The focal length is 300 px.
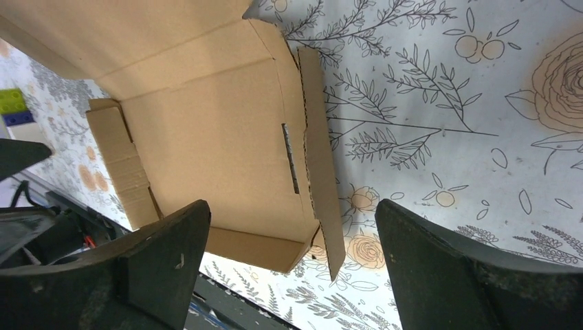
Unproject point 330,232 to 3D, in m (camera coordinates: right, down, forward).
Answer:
(0.021, 0.037, 0.171)

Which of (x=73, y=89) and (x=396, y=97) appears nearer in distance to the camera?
(x=396, y=97)

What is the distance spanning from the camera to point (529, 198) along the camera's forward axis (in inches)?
5.52

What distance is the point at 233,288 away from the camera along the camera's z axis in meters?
0.308

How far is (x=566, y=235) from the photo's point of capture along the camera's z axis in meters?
0.138

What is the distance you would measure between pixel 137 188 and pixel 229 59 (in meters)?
0.190

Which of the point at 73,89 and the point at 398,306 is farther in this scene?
the point at 73,89

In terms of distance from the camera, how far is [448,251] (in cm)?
8.0

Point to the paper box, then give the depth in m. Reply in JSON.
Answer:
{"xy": [213, 137], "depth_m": 0.241}

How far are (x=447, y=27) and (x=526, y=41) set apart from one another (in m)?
0.031

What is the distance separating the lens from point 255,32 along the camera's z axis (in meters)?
0.181

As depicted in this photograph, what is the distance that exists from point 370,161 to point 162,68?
0.174 metres

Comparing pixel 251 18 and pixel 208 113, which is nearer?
pixel 251 18

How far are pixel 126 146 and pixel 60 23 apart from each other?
0.121 meters

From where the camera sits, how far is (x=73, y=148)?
0.398m

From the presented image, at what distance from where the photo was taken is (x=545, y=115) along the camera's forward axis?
126mm

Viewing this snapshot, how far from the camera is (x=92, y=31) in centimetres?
21.6

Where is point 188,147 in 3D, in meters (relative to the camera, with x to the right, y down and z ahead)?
(-0.094, -0.019, 0.263)
